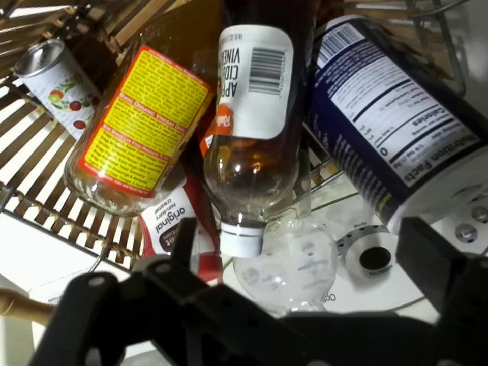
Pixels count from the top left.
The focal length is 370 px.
The physical width of the dark blue canister seen at column 391, row 101 comes out to 0.08 m.
The actual length of the dark blue canister seen at column 391, row 101 is close to 0.12 m.
As for the small can seen at column 58, row 89 and the brown-liquid bottle seen at column 253, row 173, the farther away is the small can.
The dark blue canister seen at column 391, row 101 lies at a distance from the small can seen at column 58, row 89 of about 0.23 m.
